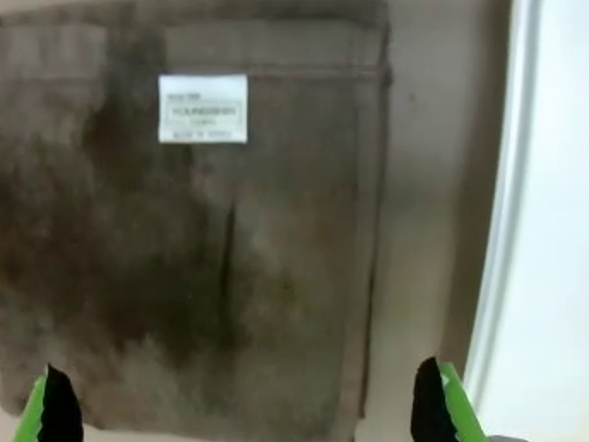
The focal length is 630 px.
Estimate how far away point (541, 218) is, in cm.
21.0
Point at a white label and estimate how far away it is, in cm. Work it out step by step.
Position in the image: (201, 107)
Endpoints: (160, 108), (247, 108)
Size in pixels = 247 - 160 = 87 px
True size ~ 3.1 cm
Depth = focal length * true size / size in pixels = 630 * 3.1 / 87 = 22.4 cm
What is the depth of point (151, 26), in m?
0.212
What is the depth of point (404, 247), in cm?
22.3
